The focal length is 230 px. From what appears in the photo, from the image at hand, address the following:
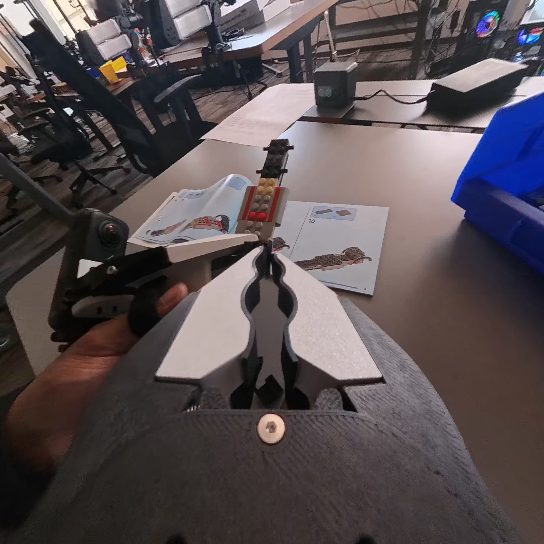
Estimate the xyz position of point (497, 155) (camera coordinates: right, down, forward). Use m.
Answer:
(0.198, -0.102, 0.201)

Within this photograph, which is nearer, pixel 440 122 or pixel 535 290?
pixel 535 290

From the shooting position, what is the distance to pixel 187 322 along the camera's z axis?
0.081 meters

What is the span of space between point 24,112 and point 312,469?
4.598m

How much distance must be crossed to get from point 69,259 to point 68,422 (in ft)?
0.430

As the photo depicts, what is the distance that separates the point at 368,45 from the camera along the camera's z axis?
2881 millimetres

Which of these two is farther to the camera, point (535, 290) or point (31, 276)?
point (31, 276)

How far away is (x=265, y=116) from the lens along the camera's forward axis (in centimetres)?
52.1

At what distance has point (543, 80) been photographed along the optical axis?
1.156 feet

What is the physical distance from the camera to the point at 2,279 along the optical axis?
1473mm

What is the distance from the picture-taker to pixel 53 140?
1.941m

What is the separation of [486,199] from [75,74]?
1.375 metres

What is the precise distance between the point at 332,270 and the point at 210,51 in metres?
1.283

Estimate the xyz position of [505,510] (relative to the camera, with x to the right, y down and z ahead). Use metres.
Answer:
(0.133, 0.136, 0.130)

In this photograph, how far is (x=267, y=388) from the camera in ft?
0.618

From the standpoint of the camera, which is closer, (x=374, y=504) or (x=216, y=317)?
(x=374, y=504)

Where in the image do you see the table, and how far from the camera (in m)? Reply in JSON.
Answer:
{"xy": [441, 294], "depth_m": 0.207}

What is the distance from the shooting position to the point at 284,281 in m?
0.105
